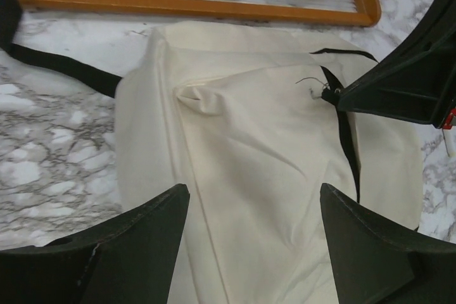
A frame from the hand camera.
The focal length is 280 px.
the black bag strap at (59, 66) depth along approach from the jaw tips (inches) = 6.5
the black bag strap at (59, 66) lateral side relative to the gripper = left
